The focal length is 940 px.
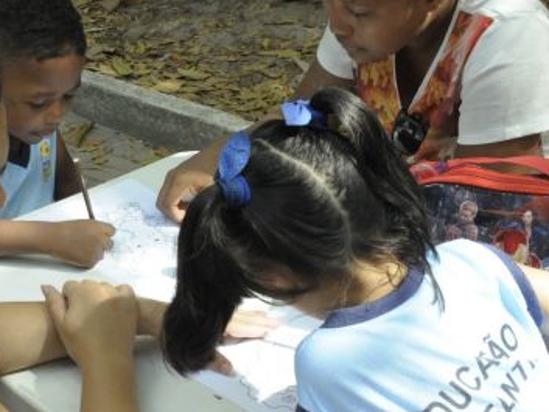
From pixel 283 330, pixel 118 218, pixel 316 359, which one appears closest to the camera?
pixel 316 359

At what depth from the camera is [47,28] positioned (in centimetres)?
193

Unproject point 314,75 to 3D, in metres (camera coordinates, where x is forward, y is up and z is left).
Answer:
(2.38, 0.33, -0.10)

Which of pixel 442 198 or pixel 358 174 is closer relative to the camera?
pixel 358 174

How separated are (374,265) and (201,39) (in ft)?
12.0

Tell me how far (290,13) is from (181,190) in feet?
10.6

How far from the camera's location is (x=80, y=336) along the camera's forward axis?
1391mm

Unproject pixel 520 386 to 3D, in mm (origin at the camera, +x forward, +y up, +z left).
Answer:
(1314, -245, -331)

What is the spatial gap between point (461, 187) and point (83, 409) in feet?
2.53

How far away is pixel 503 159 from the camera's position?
179 cm

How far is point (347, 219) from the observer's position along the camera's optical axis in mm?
1237

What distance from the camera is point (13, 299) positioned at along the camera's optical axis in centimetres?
160

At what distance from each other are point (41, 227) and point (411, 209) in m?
0.73

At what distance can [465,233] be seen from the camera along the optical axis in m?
1.68

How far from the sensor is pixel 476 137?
1.94 m

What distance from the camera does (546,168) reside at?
1.75 meters

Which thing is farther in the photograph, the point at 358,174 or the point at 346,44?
the point at 346,44

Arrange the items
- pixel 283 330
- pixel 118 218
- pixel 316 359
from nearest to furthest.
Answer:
pixel 316 359
pixel 283 330
pixel 118 218

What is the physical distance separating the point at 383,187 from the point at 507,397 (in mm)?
325

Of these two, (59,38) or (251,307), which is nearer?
(251,307)

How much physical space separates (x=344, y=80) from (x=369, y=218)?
109 centimetres

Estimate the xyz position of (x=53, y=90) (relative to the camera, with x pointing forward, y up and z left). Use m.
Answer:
(1.96, 0.25, 0.47)

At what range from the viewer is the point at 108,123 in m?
4.25
